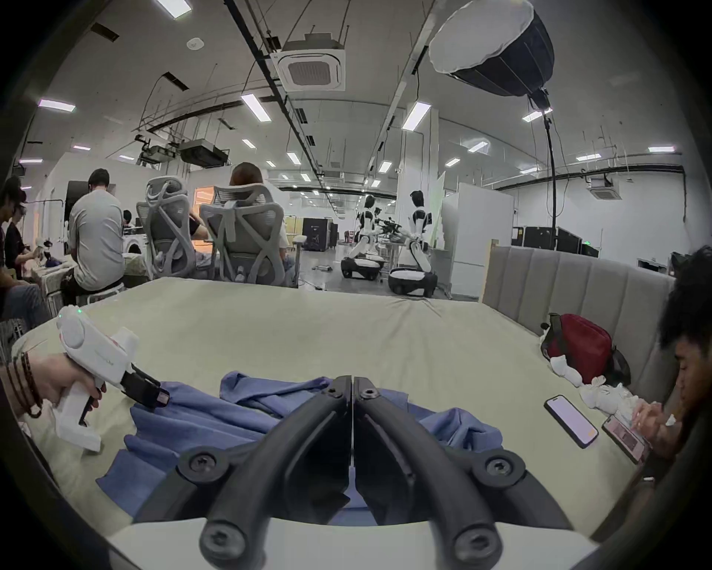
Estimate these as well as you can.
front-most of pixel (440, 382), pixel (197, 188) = pixel (440, 382)
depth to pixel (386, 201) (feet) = 23.8
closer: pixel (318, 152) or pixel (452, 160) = pixel (452, 160)
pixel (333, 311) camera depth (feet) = 2.6
